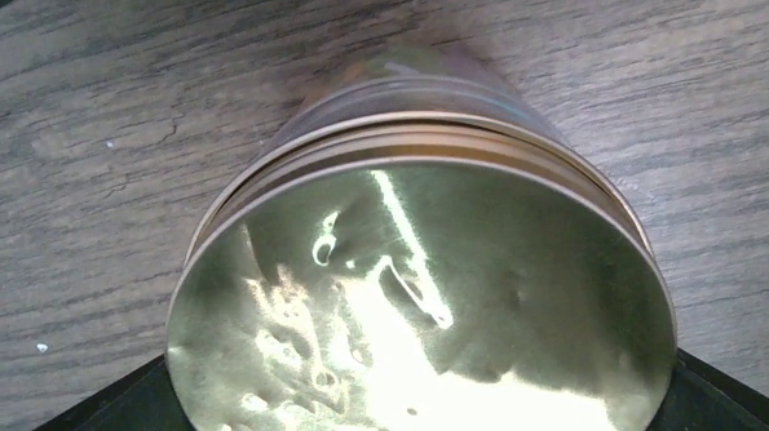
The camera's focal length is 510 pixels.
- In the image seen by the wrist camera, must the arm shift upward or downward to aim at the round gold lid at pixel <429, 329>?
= up
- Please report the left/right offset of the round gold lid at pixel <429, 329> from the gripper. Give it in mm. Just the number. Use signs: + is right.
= +1
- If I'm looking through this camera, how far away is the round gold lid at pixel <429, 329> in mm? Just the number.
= 76
